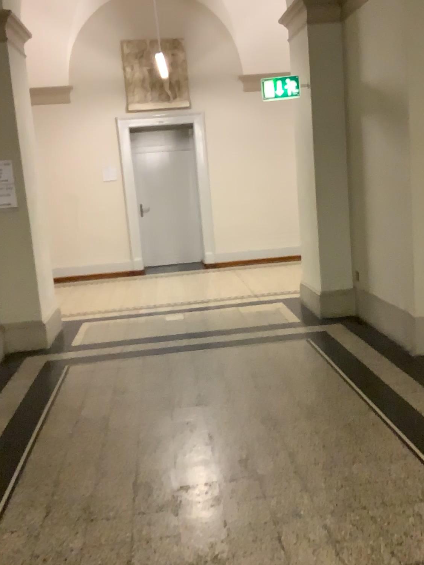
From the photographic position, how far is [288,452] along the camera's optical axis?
3.19m

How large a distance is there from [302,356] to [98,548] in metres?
2.54

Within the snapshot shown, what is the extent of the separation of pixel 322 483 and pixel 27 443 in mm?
1733

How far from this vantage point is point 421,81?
4.23 metres

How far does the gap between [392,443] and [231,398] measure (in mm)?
1160

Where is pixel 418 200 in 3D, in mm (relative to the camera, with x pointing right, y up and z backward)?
(1517, 603, -4409)

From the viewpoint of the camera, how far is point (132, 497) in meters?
2.88

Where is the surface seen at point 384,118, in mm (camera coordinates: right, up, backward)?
(1343, 1278, -4651)

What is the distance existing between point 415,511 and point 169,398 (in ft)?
6.24

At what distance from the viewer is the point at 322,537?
2459 mm

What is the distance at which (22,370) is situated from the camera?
488 centimetres

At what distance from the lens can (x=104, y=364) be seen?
16.0 ft

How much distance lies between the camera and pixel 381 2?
453 centimetres

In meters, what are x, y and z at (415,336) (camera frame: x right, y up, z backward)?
(1.56, -0.41, -4.65)

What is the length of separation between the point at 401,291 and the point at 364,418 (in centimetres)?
153

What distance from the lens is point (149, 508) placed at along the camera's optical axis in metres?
2.78

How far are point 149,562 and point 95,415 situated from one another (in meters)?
1.59

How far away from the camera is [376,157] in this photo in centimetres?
485
